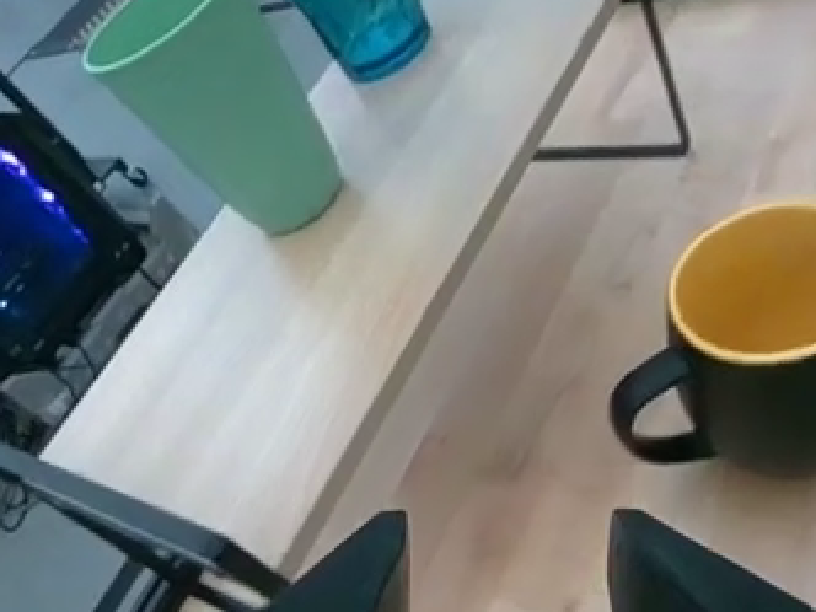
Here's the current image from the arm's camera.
- How much left-right adjustment before the fingers are lined up with the green cup?
- Left 122 millimetres
- What advance is still needed to bring the fingertips level with the black mug?
- ~197 millimetres
- Please tell me if, in the camera image, the end effector must shift up or down to be aimed at the green cup.
- Up
